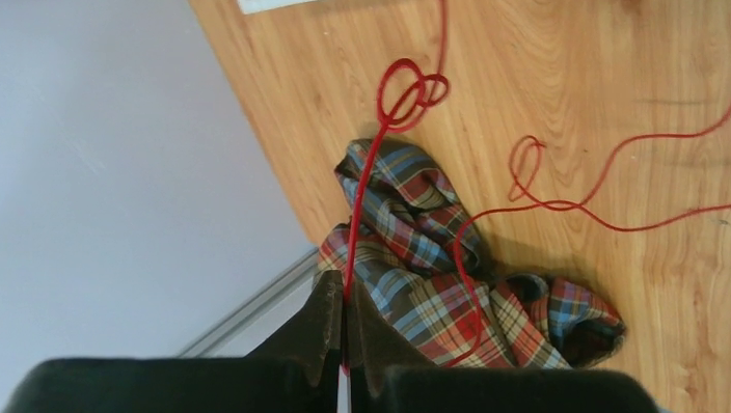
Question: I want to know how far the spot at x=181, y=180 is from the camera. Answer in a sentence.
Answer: It's about 68.1 centimetres away.

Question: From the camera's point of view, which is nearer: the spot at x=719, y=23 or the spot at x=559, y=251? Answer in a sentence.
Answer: That's the spot at x=719, y=23.

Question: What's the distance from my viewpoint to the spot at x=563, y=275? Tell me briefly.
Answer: Around 39.1 centimetres.

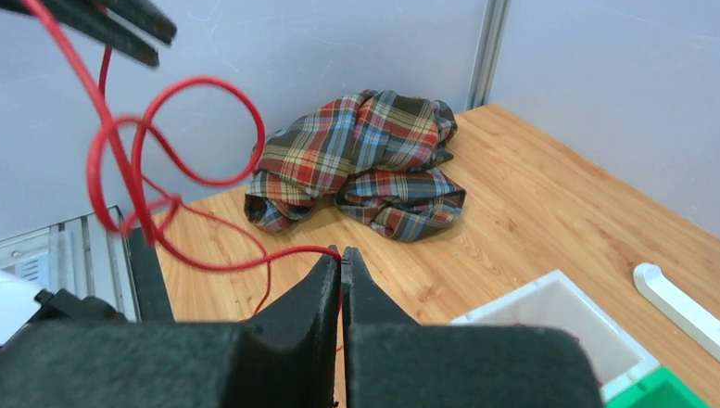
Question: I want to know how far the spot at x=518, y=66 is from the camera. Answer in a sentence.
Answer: It's about 76.5 centimetres away.

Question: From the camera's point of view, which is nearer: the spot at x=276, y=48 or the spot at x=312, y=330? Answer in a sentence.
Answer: That's the spot at x=312, y=330.

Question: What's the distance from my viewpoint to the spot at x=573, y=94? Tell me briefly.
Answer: Around 68.9 centimetres.

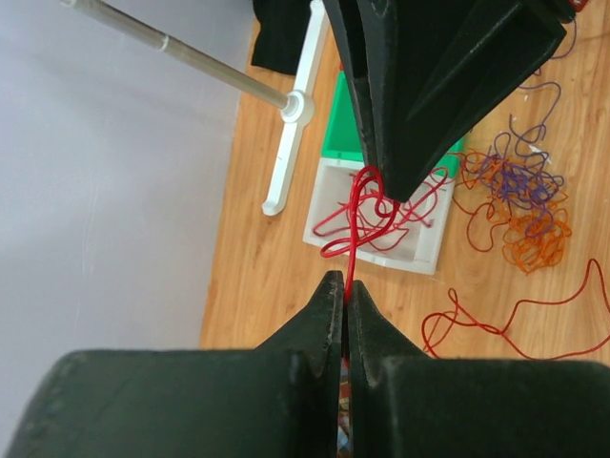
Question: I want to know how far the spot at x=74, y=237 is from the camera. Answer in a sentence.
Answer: It's about 68.0 centimetres away.

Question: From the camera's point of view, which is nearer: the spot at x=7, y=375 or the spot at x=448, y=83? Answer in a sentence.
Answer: That's the spot at x=448, y=83.

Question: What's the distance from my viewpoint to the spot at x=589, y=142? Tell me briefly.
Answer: Around 40.9 centimetres.

